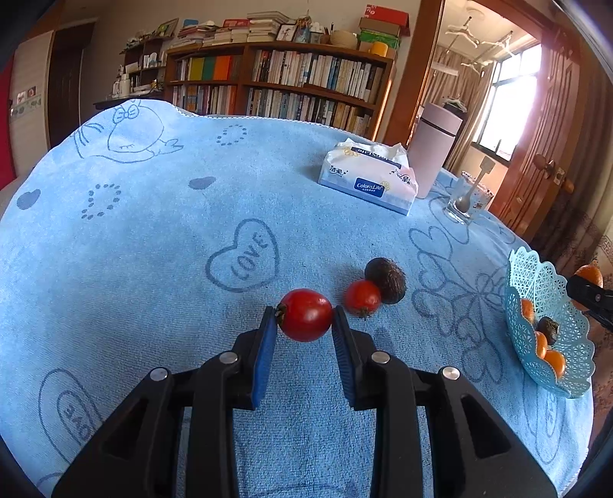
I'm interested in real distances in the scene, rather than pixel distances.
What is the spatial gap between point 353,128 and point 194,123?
0.923 m

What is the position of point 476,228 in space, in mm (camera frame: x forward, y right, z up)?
(328, 300, 43)

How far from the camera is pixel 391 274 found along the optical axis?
0.527ft

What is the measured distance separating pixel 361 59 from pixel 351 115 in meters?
0.314

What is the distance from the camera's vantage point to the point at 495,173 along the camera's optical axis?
2.260m

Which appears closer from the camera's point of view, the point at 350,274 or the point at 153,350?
the point at 153,350

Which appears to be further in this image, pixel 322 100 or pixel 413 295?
pixel 322 100

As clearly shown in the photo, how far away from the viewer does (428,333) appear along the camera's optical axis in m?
0.164

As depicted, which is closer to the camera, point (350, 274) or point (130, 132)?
point (350, 274)

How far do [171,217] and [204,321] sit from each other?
4.56 inches

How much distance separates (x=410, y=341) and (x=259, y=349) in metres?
0.126

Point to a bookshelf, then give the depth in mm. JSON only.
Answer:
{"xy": [279, 84], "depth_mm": 1055}

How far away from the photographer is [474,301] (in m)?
0.198

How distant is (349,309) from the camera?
0.539ft

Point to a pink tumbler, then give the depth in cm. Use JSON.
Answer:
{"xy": [434, 149], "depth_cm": 29.7}

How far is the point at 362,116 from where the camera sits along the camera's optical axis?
39.78 inches

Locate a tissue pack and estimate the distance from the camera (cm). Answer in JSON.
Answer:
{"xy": [367, 176], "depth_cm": 27.2}

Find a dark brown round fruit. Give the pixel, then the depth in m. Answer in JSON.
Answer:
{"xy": [385, 280], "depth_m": 0.161}

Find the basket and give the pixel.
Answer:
[536,291]

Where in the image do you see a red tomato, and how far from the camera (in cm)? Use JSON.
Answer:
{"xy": [305, 315], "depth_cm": 11.1}

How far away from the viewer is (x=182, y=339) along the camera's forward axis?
4.90 inches

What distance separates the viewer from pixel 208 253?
0.177 meters

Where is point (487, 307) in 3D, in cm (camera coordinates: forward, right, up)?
(19.7, 20.3, -6.1)
